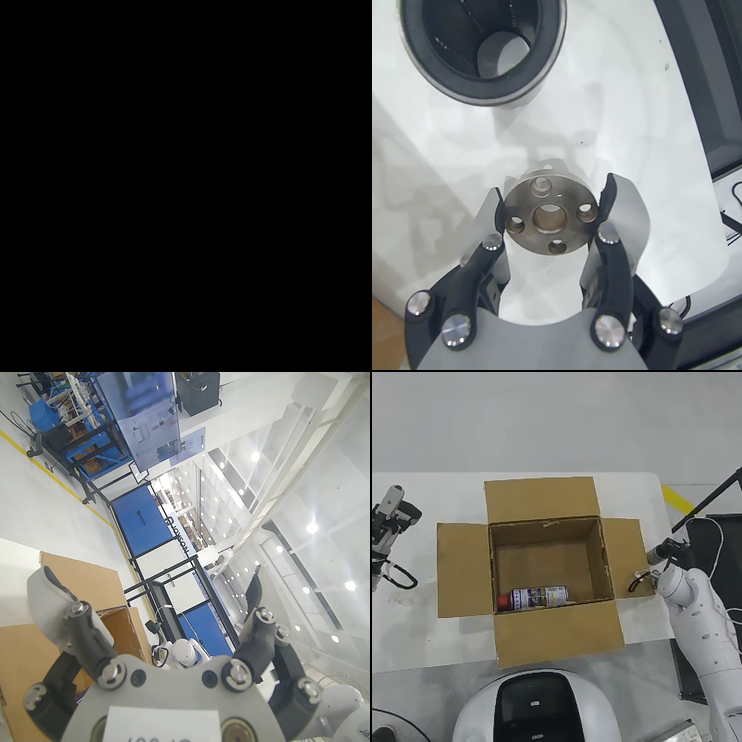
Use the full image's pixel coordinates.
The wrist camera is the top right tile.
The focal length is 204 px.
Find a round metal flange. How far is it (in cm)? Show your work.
Position in the image: (549, 218)
Opposite edges: (507, 214), (597, 209)
Apparent size = √((597 - 507)² + (214 - 209)²) = 90 px
True size ≈ 5.1 cm
Distance = focal length × true size / apparent size = 204 × 5.1 / 90 = 11.6 cm
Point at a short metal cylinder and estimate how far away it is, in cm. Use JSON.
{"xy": [481, 37], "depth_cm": 11.1}
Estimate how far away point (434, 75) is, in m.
0.06
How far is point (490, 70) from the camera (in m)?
0.12
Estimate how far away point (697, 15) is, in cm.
54.1
